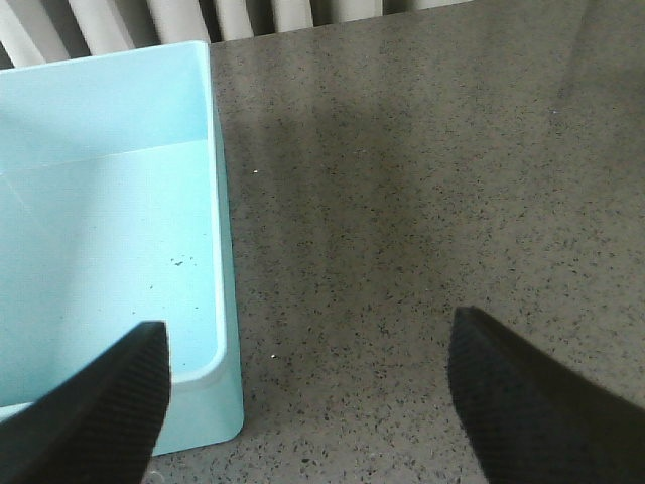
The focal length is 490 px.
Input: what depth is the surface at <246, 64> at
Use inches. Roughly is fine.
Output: ~24 inches
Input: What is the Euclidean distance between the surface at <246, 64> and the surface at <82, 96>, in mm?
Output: ~213 millimeters
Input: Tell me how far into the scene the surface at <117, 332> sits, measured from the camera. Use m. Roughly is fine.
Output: ~0.36 meters
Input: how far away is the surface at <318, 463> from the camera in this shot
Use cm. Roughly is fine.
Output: ~29 centimeters
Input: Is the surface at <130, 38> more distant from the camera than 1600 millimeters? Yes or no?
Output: no
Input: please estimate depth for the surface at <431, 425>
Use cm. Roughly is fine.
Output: ~30 centimeters
